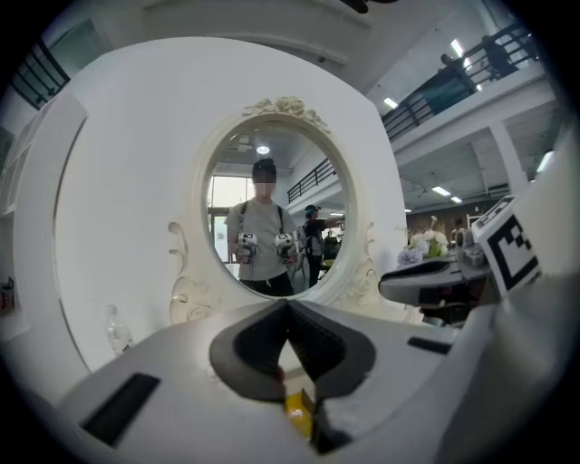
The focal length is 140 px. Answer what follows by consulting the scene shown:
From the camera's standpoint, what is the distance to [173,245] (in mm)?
259

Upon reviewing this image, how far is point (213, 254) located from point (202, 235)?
0.050 m

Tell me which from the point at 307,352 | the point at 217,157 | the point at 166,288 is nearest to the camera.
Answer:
the point at 307,352

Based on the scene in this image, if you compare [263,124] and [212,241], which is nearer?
[212,241]

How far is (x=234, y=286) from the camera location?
11.69 inches

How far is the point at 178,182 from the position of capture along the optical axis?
0.879ft

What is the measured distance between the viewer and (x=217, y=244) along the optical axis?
12.66 inches

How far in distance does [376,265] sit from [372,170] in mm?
400

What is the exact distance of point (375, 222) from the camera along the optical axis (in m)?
0.483

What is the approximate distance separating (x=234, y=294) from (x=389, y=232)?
0.644 meters

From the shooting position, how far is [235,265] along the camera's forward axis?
0.337 metres

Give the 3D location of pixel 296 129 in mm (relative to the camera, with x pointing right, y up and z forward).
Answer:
(31, 364, 419)

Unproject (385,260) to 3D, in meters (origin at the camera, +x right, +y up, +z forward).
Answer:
(0.421, -0.127, 0.512)

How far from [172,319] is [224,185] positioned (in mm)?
375

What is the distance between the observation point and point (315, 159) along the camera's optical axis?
44.9cm

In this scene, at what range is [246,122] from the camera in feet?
1.097

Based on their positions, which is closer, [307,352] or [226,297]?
[307,352]
